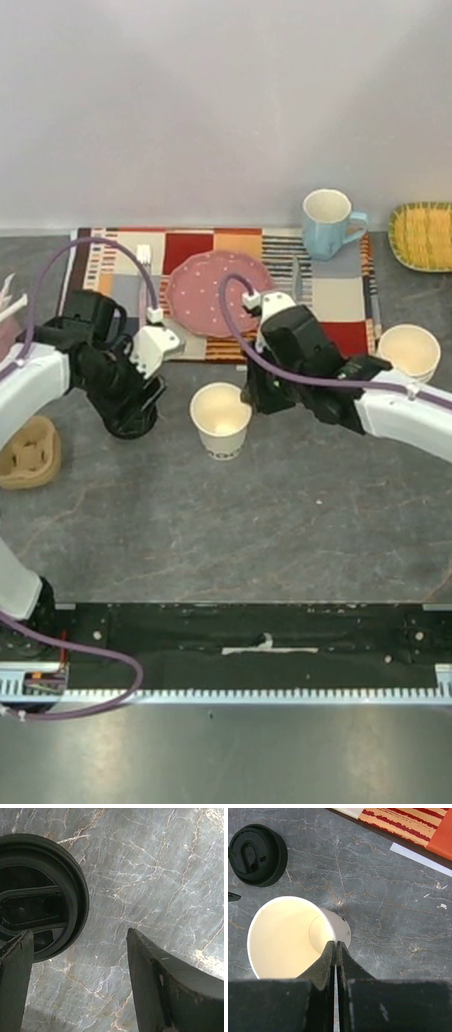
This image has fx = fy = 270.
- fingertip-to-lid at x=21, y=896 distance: 45 millimetres
